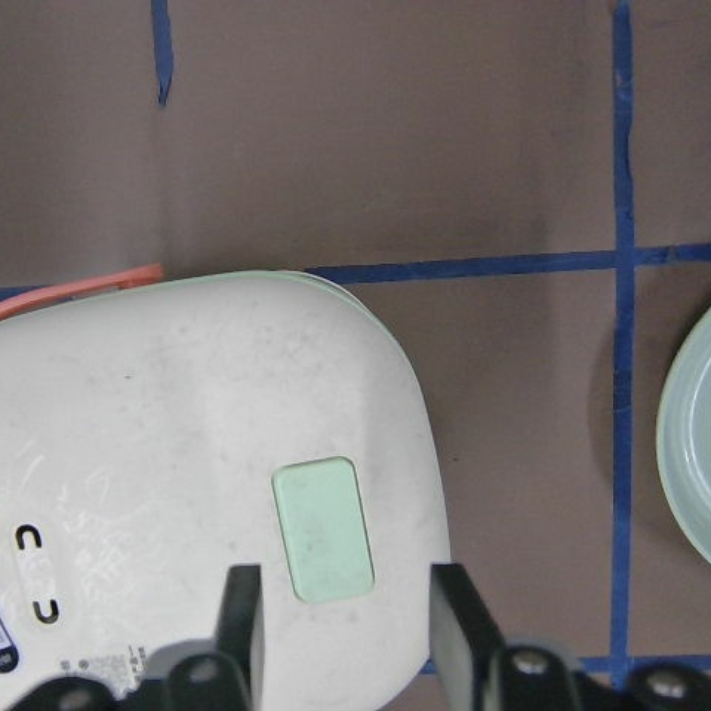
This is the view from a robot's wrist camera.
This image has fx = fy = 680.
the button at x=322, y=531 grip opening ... 3 cm
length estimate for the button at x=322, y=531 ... 5 cm
